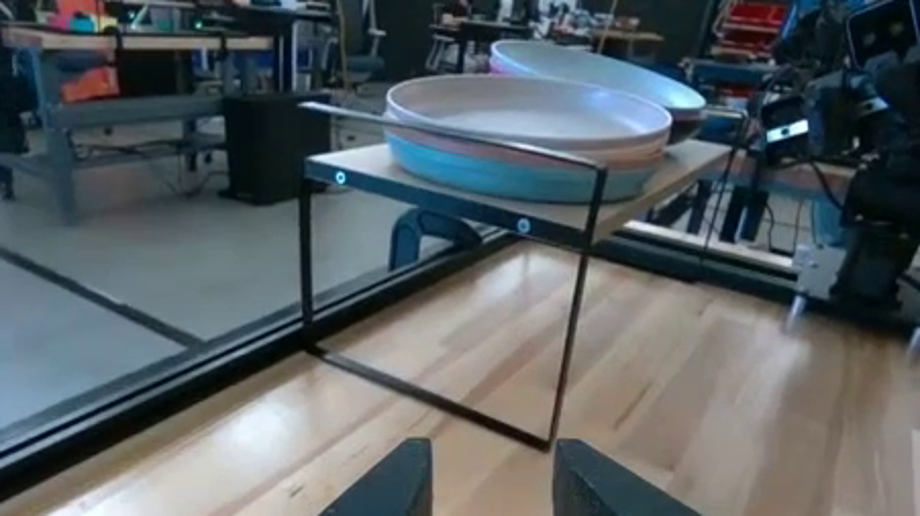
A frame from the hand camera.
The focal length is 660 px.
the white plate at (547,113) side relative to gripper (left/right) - right
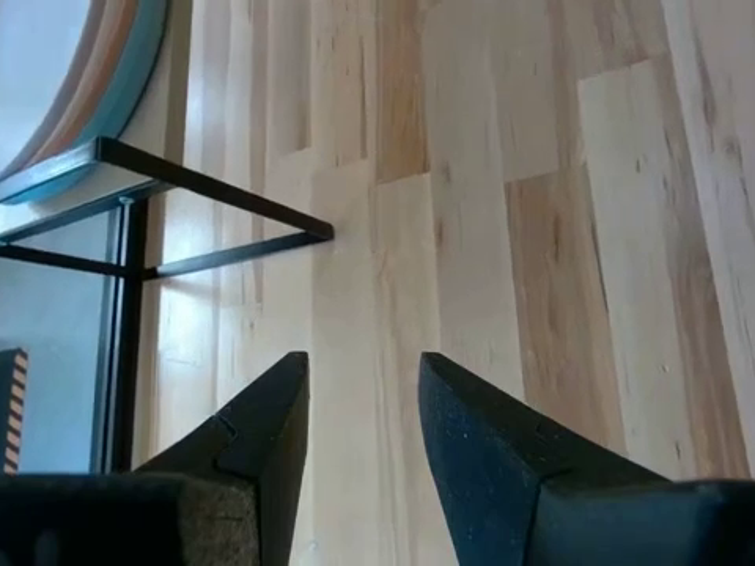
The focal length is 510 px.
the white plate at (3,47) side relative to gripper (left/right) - left
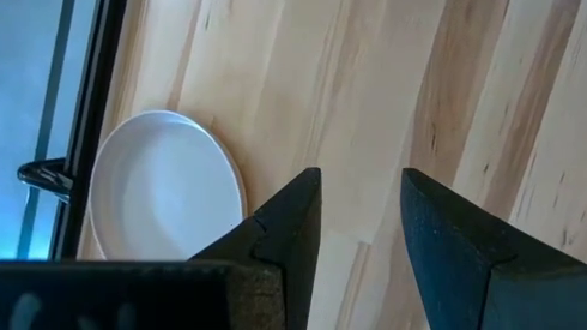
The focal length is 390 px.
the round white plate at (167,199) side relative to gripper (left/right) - left
